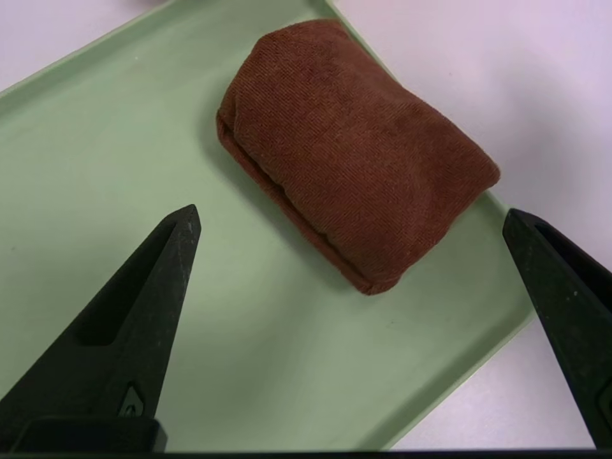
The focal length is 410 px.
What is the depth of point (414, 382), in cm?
21.9
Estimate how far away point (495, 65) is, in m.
0.265
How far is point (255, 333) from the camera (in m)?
0.217
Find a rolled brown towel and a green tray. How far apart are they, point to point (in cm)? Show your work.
Rolled brown towel: at (353, 146), depth ~ 17.8 cm
Green tray: at (28, 192), depth ~ 22.0 cm
Difference across the image ~ 17.3 cm
Depth difference = 22.0 - 17.8 = 4.2 cm
Total distance = sqrt(difference across the image**2 + depth difference**2) = sqrt(17.3**2 + 4.2**2) = 17.8 cm
